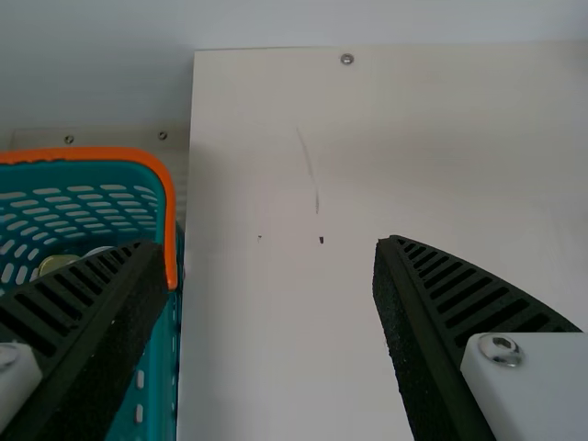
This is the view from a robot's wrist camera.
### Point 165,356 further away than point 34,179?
no

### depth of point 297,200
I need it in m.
Estimated at 0.348 m.

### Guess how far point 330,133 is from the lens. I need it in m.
About 0.369 m.

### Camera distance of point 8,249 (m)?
Maybe 0.406 m.

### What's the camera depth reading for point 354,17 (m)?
Around 0.366 m.

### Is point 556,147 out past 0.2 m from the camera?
yes

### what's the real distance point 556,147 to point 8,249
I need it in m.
Roughly 0.609 m in a straight line.

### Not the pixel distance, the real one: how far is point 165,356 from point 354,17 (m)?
Best guess: 0.358 m.

